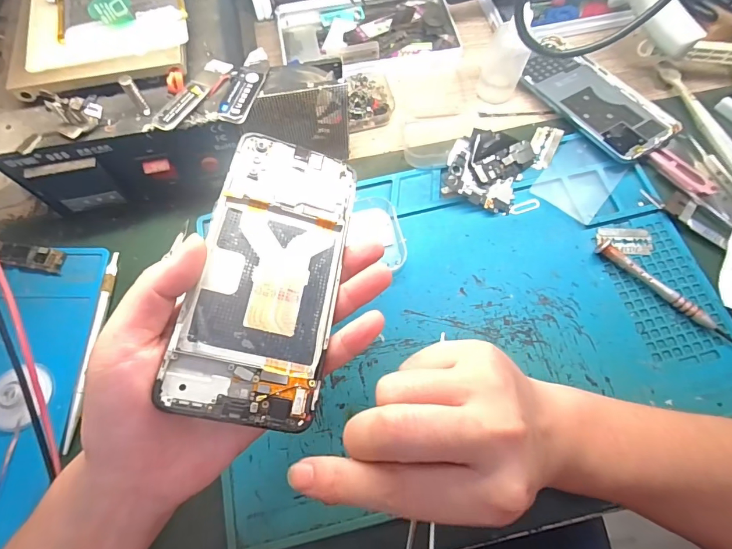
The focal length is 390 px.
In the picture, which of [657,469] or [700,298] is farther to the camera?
[700,298]

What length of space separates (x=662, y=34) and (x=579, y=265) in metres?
0.224

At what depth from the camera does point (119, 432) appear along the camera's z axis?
16.7 cm

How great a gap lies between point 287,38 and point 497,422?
1.367 feet

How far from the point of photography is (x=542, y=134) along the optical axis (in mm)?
352

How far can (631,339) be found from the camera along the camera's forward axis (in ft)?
0.956

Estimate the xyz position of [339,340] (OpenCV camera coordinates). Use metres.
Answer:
(-0.014, 0.034, 0.203)

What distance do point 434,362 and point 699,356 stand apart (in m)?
0.228

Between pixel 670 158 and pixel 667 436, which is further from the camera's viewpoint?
pixel 670 158

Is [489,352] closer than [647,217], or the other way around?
[489,352]

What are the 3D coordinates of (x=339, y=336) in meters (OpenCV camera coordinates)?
(-0.014, 0.032, 0.203)

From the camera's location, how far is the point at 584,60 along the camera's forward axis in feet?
1.267

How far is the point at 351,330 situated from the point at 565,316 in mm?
183

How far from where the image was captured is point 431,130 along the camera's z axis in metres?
0.362

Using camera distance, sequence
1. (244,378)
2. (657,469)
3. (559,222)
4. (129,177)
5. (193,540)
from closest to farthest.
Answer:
1. (244,378)
2. (657,469)
3. (193,540)
4. (129,177)
5. (559,222)

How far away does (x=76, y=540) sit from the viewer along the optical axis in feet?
0.588

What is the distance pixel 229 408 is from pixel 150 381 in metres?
0.036

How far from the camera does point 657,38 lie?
0.351 m

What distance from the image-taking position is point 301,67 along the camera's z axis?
275 mm

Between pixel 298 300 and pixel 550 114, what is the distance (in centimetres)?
30.9

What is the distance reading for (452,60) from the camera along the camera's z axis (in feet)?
1.294

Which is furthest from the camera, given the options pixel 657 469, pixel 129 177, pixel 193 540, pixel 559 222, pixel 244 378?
pixel 559 222

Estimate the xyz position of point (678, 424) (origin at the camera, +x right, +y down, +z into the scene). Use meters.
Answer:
(0.172, 0.083, 0.222)
